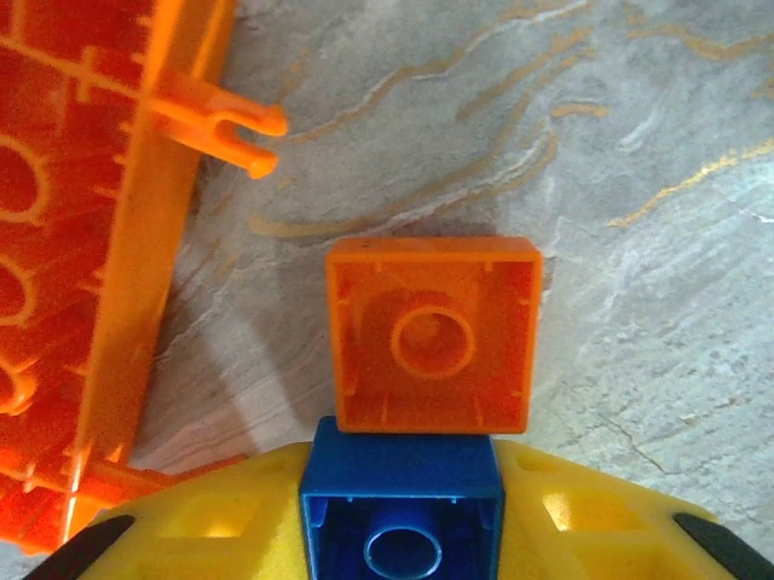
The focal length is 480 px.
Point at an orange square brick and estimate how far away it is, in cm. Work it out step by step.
Position in the image: (433, 314)
Edge pixels: (331, 335), (535, 335)
Size in the image = 535 − 331 = 204 px
Actual size ≈ 3.1 cm
Distance from the camera = focal length × actual size / size in the image = 480 × 3.1 / 204 = 7.3 cm
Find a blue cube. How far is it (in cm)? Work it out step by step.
Position in the image: (399, 506)
Edge pixels: (300, 498), (503, 498)
Size in the image = 503 − 300 = 203 px
Actual size ≈ 3.2 cm
Distance from the camera = focal length × actual size / size in the image = 480 × 3.2 / 203 = 7.6 cm
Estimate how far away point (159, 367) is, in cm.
9.4
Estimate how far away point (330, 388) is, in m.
0.09
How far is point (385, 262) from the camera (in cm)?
7.2
